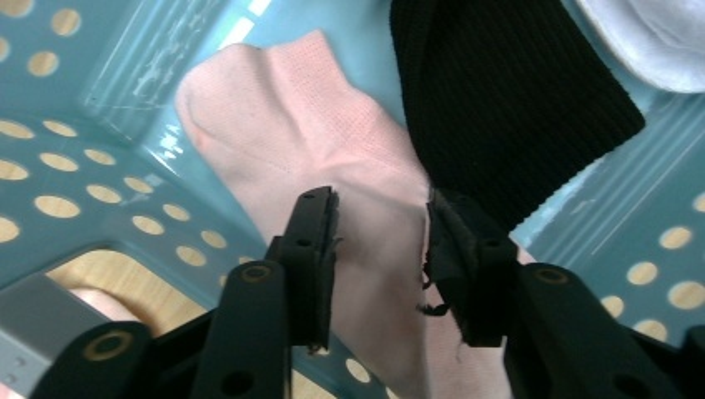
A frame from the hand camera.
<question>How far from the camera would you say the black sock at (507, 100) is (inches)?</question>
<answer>About 4.8 inches.</answer>
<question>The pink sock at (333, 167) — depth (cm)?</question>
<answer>About 11.0 centimeters.</answer>
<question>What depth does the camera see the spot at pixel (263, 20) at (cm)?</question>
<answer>About 12.7 centimeters.</answer>
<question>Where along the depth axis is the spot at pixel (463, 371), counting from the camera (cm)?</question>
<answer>About 11.2 centimeters.</answer>
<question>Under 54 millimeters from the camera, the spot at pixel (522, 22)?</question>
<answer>No.</answer>
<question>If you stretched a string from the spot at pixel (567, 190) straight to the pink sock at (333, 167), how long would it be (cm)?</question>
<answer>About 9.0 centimeters.</answer>
